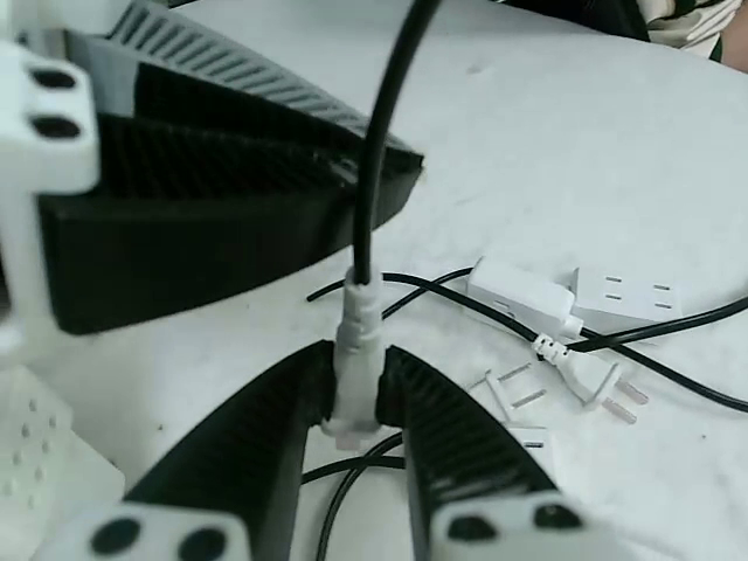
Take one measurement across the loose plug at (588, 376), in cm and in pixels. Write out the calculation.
True size ≈ 2.2 cm
Opposite edges: (580, 398), (596, 357)
Apparent size = √((596 - 580)² + (398 - 357)²) = 44 px
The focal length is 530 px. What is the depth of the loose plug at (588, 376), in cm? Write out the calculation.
Distance = focal length · true size / apparent size = 530 · 2.2 / 44 = 26.5 cm
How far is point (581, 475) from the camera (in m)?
0.219
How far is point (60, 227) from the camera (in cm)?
6.6
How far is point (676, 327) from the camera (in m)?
0.248
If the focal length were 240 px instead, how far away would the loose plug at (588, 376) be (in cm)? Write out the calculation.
Distance = focal length · true size / apparent size = 240 · 2.2 / 44 = 12.0 cm
